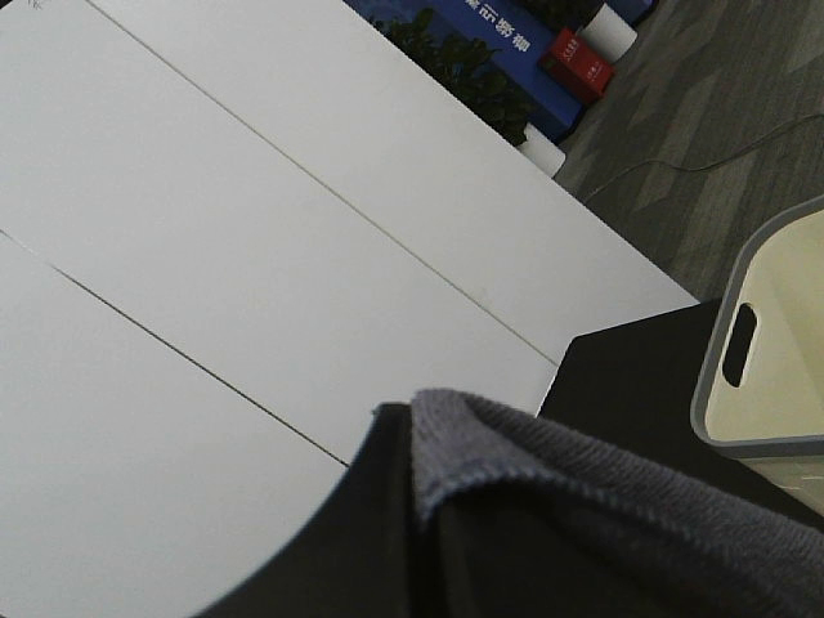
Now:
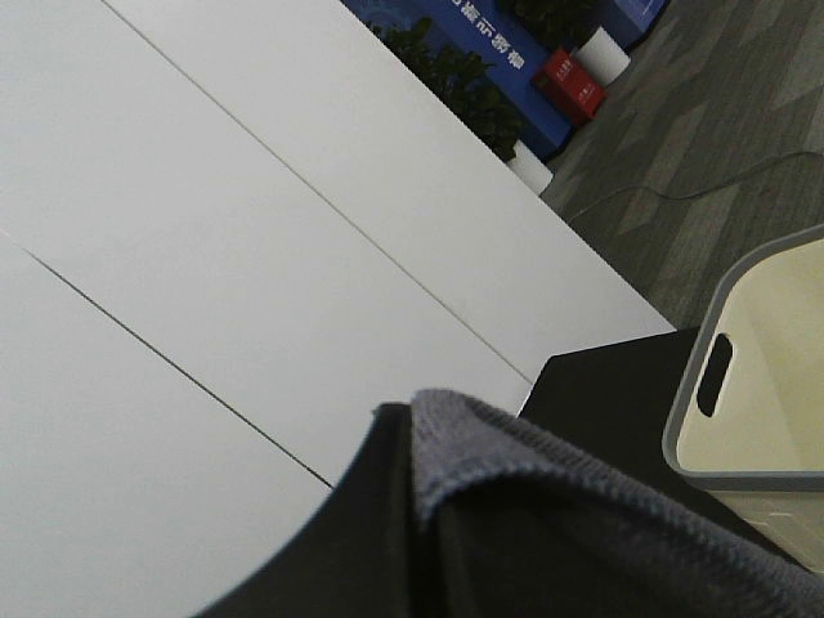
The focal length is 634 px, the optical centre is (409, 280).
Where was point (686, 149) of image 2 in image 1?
[700, 121]
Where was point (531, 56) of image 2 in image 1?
[536, 38]
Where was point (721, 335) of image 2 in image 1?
[744, 305]
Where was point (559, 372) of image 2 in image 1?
[582, 353]
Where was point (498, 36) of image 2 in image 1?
[502, 21]
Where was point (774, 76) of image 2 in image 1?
[785, 40]
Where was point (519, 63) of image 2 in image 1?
[524, 46]
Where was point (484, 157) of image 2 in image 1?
[496, 144]
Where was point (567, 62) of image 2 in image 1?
[573, 41]
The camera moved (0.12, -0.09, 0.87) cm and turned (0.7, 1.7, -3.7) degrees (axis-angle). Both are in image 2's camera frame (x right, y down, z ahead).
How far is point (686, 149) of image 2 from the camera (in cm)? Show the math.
Match in image 1: (700, 121)
Lens distortion: small
Corrected for the turn = (700, 121) rotated by (-0.7, -1.7, 3.7) degrees = (686, 149)
Disparity in x = 686 - 686 = 0 px, too small to triangulate
Depth ≈ 329.4 cm
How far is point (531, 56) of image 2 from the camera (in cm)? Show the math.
Match in image 1: (536, 38)
Lens distortion: small
Corrected for the turn = (536, 38) rotated by (-0.7, -1.7, 3.7) degrees = (531, 56)
Disparity in x = 531 - 531 = 0 px, too small to triangulate
Depth ≈ 511.8 cm
